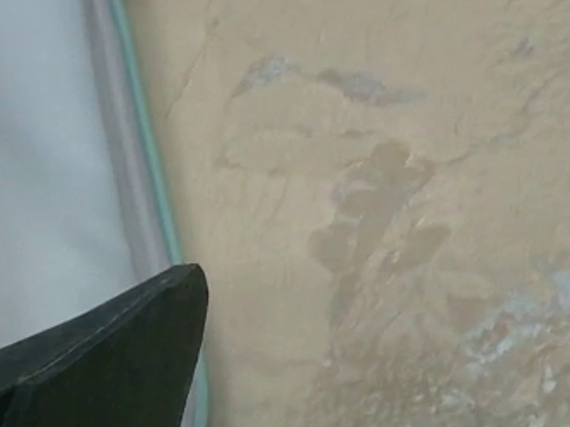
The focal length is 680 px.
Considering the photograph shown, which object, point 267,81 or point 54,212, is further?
point 267,81

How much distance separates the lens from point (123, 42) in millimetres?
263

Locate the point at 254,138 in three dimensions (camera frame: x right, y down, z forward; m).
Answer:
(-0.011, -0.028, 0.258)

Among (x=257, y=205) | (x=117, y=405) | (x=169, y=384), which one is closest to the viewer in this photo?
(x=117, y=405)

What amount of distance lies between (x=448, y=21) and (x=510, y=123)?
5.9 centimetres

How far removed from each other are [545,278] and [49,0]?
202 mm

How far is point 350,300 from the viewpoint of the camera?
22.2cm

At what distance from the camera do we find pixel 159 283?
135mm

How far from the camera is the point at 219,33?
0.940 ft

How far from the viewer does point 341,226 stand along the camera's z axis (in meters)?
0.24

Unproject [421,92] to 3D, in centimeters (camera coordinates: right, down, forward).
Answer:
(5.4, -4.8, 26.4)

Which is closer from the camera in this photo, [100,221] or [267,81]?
[100,221]

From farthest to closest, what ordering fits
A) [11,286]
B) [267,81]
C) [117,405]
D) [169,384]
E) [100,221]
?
[267,81], [100,221], [11,286], [169,384], [117,405]

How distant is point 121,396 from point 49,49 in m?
0.17

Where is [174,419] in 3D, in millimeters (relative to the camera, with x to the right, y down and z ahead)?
(-21, 39, 136)

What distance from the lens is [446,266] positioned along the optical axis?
8.87 inches

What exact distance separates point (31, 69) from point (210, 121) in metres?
0.06

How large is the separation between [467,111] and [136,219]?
0.422 feet

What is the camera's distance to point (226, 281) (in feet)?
0.75

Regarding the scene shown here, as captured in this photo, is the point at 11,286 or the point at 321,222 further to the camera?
the point at 321,222

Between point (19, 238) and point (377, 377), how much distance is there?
112 mm

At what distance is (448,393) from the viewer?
204mm

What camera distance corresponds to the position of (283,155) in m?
0.25
